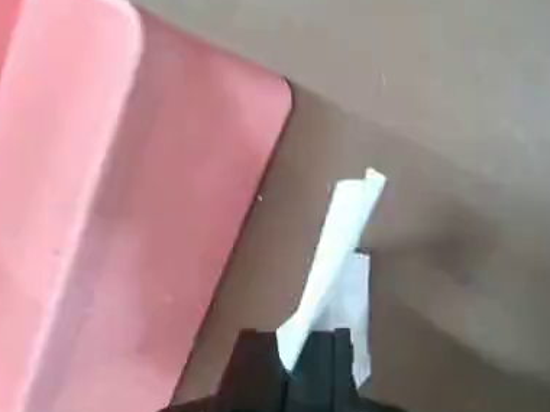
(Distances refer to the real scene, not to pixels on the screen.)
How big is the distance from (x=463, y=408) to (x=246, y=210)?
4.89 inches

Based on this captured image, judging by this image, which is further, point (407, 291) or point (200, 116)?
point (407, 291)

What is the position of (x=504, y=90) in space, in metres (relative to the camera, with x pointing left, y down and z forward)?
(-0.087, -0.044, 0.204)

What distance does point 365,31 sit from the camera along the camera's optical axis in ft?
0.776

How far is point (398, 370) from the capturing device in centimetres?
23.2

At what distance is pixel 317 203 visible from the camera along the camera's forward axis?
25.2cm

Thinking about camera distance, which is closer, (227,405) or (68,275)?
(227,405)

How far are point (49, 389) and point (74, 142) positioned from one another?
0.578 ft

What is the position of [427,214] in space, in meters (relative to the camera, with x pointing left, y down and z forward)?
(-0.062, 0.004, 0.223)

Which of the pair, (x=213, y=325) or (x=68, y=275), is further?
(x=213, y=325)

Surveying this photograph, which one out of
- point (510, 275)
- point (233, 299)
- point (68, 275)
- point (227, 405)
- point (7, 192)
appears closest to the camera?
point (227, 405)

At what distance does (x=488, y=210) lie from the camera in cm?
20.9

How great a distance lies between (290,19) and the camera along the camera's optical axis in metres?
0.258

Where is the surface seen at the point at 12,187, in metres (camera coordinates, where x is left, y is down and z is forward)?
(0.168, -0.013, 0.377)

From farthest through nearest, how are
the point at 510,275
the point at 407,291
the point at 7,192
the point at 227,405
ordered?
the point at 7,192
the point at 407,291
the point at 510,275
the point at 227,405

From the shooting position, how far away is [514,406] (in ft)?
0.673

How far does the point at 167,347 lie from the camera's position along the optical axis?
0.259 metres

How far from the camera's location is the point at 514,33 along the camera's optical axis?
201mm

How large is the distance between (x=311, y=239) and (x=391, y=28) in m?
0.098

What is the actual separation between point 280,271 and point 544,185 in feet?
0.403

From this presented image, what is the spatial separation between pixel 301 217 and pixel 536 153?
105 millimetres

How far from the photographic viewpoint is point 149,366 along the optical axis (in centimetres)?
25.4

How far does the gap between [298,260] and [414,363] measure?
0.068 metres
